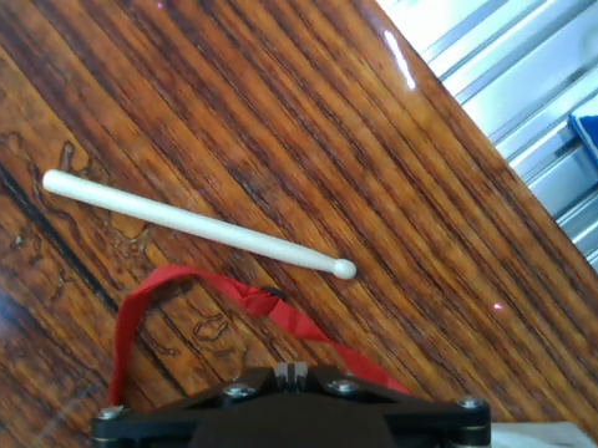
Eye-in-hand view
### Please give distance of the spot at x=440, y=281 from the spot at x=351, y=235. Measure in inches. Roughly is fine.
Roughly 3 inches.

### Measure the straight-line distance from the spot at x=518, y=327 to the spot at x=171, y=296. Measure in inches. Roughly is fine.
Roughly 10 inches.

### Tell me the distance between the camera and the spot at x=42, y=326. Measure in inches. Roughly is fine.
Roughly 16 inches.

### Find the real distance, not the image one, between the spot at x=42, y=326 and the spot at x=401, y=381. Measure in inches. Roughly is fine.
Roughly 11 inches.

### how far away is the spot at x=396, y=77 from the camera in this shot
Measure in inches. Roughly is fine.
Roughly 16 inches.

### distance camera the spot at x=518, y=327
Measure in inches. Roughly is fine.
Roughly 17 inches.

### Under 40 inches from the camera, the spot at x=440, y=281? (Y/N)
Y.

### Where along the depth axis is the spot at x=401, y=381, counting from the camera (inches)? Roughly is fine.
Roughly 17 inches.

